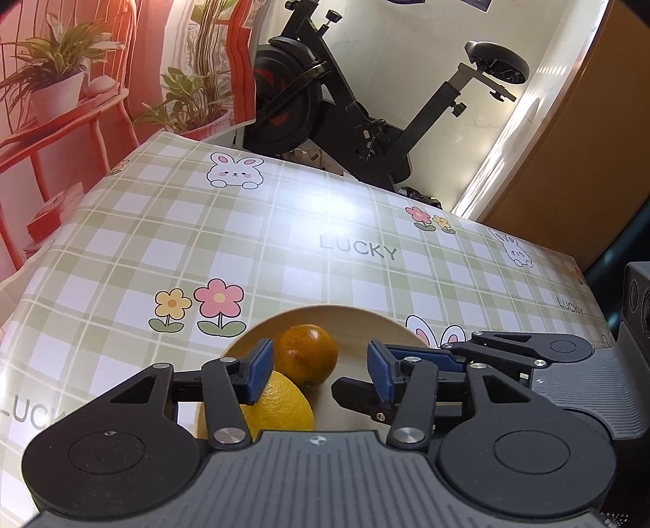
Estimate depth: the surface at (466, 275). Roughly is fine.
35 cm
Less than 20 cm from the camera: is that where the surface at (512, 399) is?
yes
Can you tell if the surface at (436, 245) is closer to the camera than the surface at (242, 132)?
yes
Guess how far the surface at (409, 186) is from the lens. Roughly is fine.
125 cm
